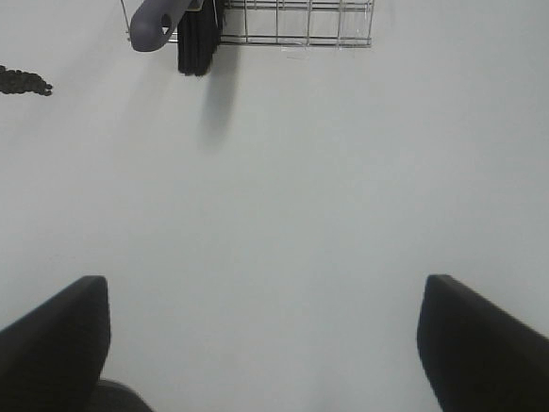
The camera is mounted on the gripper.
From the camera, how far is point x=470, y=141? In inches, please.

The depth is 19 in.

Give me the depth of the brush at x=165, y=15. In inches, please.

That's 15 in.

I need to know if point x=97, y=90 is closer than 9.3 in to the camera.

No

Estimate the distance between the camera and point x=17, y=200. In inches, please.

Somewhere near 17 in.

What's the distance to point x=313, y=148 from the camera position? In inches, please.

19 in or so.

camera to point x=8, y=210 distance pls
In inches, please.

Somewhere near 17 in.

